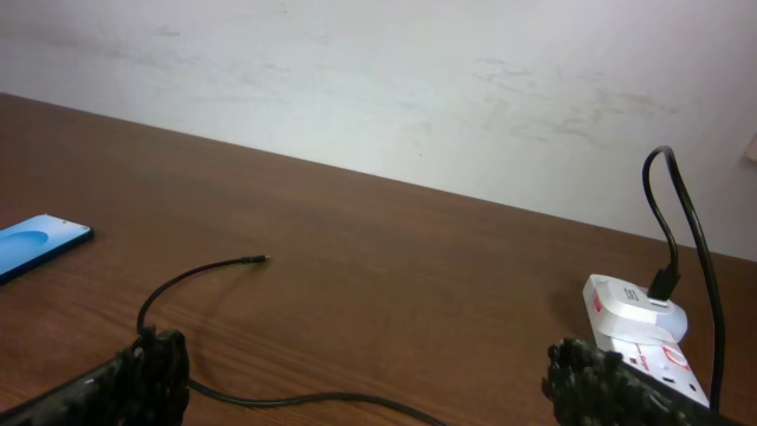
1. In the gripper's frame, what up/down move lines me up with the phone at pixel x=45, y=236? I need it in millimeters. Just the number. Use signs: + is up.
-111
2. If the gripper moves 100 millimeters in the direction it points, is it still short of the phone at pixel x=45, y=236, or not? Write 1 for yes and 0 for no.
1
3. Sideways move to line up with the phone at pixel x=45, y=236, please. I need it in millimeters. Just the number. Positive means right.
-336
